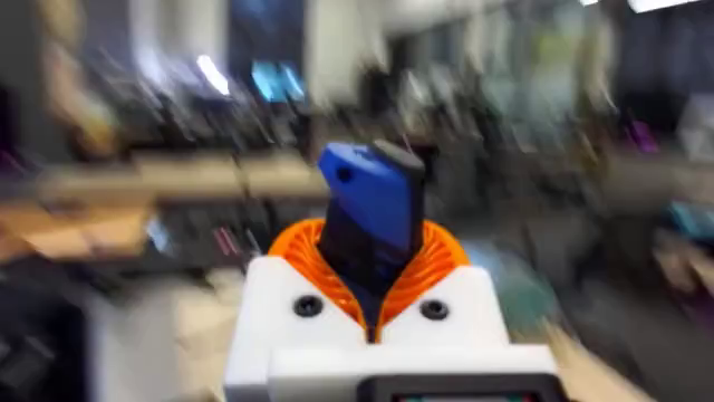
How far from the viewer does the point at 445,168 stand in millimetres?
4560

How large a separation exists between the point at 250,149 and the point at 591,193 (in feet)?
11.206

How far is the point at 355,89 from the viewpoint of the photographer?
490.1 centimetres

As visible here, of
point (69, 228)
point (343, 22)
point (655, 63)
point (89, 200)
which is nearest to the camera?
point (69, 228)

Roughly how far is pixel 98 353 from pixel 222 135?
3.751 meters

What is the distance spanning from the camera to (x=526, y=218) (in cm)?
404.8

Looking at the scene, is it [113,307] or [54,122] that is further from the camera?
[54,122]

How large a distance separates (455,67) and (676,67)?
2.032 metres

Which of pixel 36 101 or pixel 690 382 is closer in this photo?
pixel 690 382

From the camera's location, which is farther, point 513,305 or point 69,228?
point 69,228

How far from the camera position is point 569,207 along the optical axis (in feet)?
14.124

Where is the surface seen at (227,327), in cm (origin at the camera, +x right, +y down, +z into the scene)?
(-24.1, 23.7, 73.0)

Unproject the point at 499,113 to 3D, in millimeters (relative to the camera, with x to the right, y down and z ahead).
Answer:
(1512, -904, 4490)

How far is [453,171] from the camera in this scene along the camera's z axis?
453.8 centimetres

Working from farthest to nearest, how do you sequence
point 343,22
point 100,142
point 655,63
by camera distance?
point 343,22 → point 655,63 → point 100,142

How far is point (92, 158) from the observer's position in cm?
298.5

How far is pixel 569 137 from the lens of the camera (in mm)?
4223

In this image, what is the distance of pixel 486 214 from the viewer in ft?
13.359

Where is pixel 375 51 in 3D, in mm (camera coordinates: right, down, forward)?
(167, -1747, 4966)

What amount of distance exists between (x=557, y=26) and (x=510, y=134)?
115.5 cm

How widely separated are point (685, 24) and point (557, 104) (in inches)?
46.45

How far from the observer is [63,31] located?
300.6cm

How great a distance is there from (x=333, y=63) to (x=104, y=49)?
227.9cm
